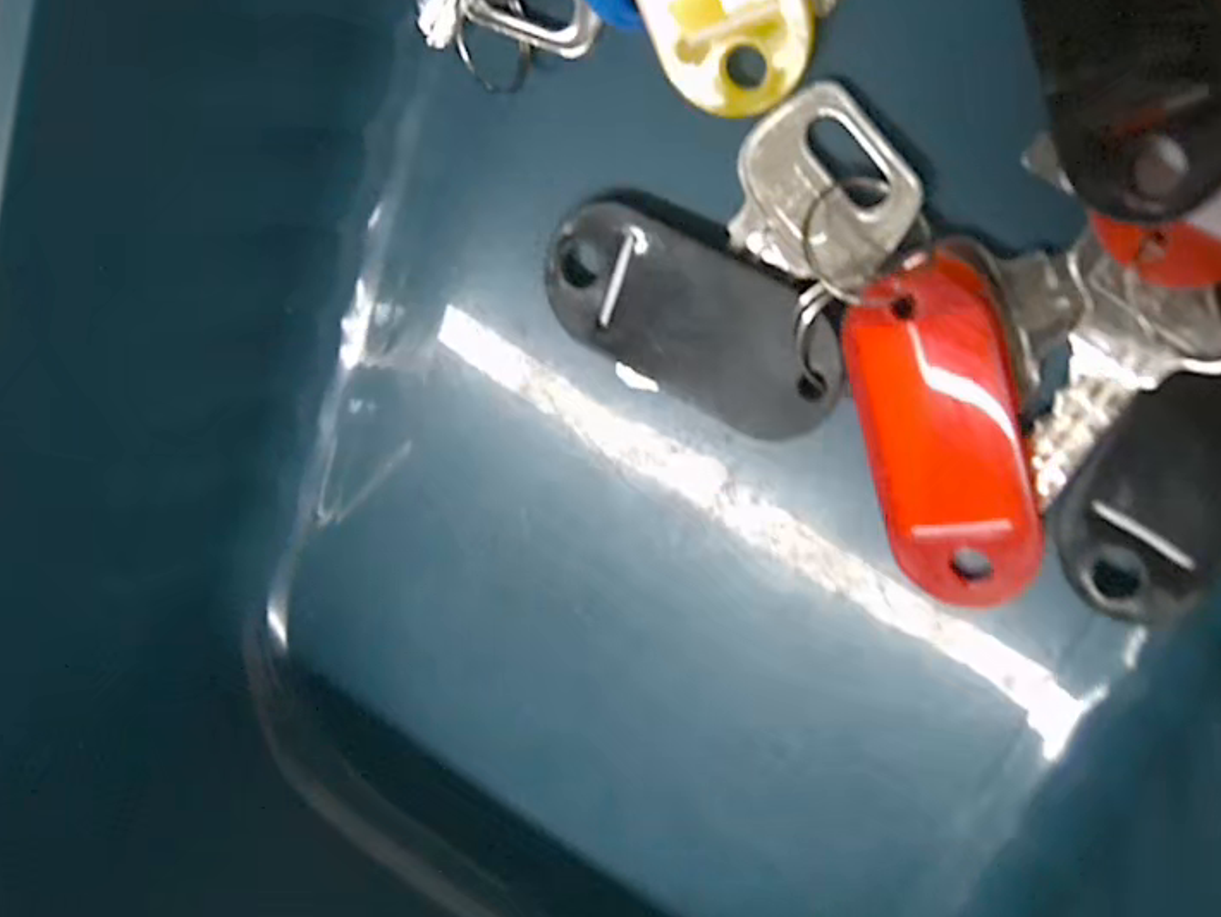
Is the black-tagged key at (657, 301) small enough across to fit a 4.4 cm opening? yes
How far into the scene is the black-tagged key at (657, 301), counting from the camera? 17 cm.
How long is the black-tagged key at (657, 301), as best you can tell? Probably 5 cm.
